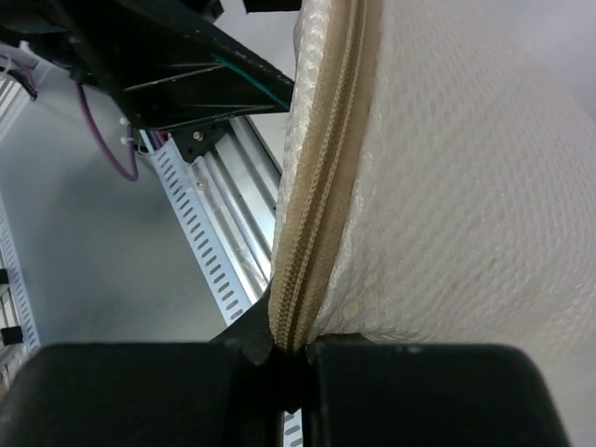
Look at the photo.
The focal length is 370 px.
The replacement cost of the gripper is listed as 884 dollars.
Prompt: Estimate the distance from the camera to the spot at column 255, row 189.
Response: Approximately 14.9 in.

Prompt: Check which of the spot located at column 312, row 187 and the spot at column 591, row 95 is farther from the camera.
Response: The spot at column 591, row 95.

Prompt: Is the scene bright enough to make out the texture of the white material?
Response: Yes, it's bright enough

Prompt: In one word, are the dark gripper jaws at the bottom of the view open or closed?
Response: Closed

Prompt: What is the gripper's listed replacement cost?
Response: 884 dollars

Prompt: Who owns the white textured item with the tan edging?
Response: Can't tell from the photo

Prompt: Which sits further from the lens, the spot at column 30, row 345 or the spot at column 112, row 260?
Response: The spot at column 30, row 345.

